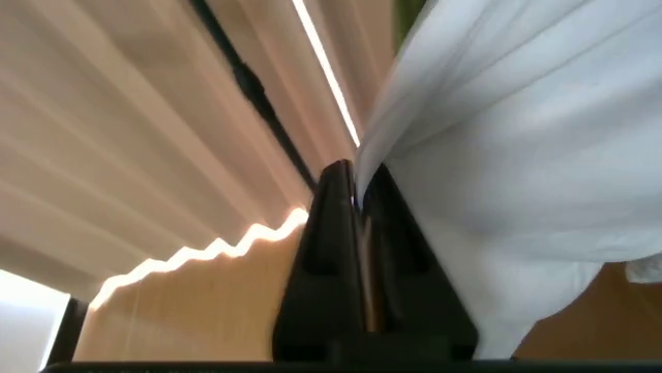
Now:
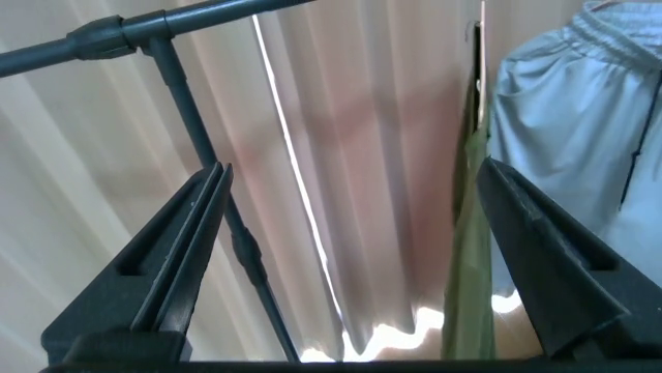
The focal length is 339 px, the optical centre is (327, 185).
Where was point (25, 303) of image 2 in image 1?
[95, 163]
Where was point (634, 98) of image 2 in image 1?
out of view
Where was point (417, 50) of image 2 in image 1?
out of view
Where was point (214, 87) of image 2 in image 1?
out of view
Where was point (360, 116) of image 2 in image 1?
out of view
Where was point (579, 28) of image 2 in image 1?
out of view
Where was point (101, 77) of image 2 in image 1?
out of view
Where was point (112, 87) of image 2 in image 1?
out of view
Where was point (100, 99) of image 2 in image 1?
out of view
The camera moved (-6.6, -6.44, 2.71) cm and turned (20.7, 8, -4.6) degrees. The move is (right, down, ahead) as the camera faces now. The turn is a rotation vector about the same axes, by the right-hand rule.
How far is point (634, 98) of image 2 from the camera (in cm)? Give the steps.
Match in image 1: out of view, so can't triangulate
Depth by eye ≈ 44.9 cm
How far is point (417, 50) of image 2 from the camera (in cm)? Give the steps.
Match in image 1: out of view, so can't triangulate
Depth by eye ≈ 57.9 cm
